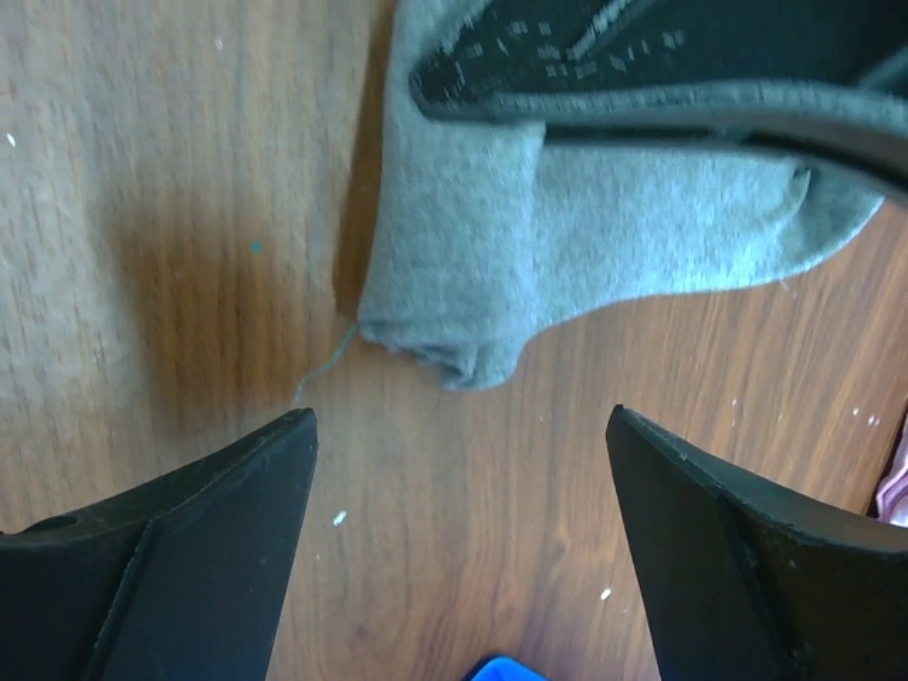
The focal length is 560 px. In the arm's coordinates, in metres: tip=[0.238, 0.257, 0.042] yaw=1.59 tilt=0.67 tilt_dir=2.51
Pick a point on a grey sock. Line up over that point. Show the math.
Grey sock: pixel (508, 234)
Where the gripper would land: (418, 375)
Error right in the image ≈ 0.008 m
Error up in the image ≈ 0.049 m
Image right, in the arm's axes = (cos(yaw), sin(yaw)) = (cos(1.59), sin(1.59)) = (-0.019, 1.000)
Image up, in the arm's axes = (-sin(yaw), cos(yaw)) = (-1.000, -0.019)
Move = error right * image right + error up * image up = 0.008 * (-0.019, 1.000) + 0.049 * (-1.000, -0.019) = (-0.049, 0.007) m
Target = tip + move = (0.238, 0.257) + (-0.049, 0.007) = (0.189, 0.264) m
Length of the move = sqrt((-0.049)^2 + 0.007^2) = 0.049 m
Lined up to begin with (within 0.02 m)? 0.049 >= 0.02, so no
